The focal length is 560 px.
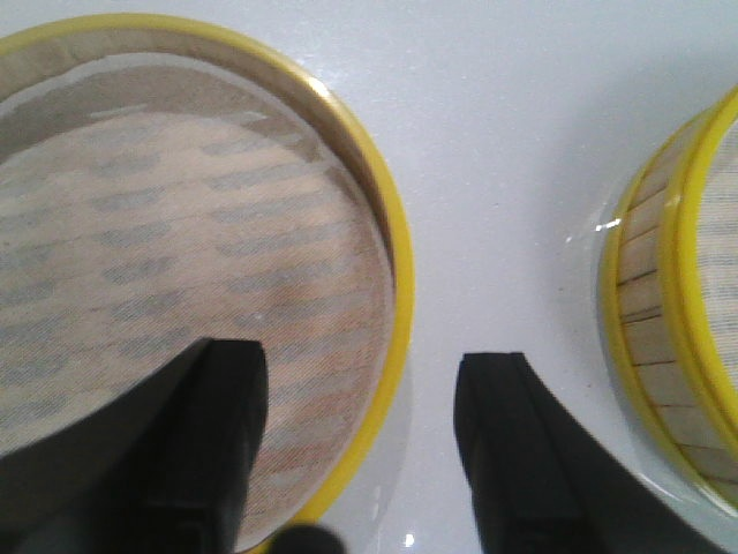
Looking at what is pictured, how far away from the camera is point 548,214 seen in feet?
0.919

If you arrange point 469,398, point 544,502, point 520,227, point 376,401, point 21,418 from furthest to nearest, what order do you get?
point 520,227 → point 21,418 → point 376,401 → point 469,398 → point 544,502

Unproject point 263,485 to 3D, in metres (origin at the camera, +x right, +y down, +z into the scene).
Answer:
(-0.043, 0.094, 0.228)

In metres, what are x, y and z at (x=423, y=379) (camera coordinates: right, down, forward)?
(0.025, 0.059, 0.261)

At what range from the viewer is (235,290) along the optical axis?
0.244 metres

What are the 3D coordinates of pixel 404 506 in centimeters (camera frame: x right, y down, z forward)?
(1.5, 11.0, 24.7)

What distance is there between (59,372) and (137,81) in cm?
12.8

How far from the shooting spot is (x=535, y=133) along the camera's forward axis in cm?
29.0

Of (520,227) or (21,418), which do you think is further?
(520,227)

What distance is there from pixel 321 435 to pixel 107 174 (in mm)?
146

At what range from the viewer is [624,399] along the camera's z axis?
0.259m

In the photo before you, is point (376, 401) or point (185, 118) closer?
point (376, 401)

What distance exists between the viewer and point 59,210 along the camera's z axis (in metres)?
0.247

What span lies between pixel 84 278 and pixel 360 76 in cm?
16.4

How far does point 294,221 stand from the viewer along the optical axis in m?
0.250

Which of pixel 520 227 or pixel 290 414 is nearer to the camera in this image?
pixel 290 414

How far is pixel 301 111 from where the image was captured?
24.3 cm

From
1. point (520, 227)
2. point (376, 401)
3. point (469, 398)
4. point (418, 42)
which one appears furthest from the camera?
point (418, 42)

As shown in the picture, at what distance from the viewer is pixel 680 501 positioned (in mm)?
251

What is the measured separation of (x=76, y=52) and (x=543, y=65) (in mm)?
223

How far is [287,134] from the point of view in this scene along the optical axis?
0.253 m

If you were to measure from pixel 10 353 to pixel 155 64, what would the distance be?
135mm

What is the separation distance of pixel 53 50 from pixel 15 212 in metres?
0.071
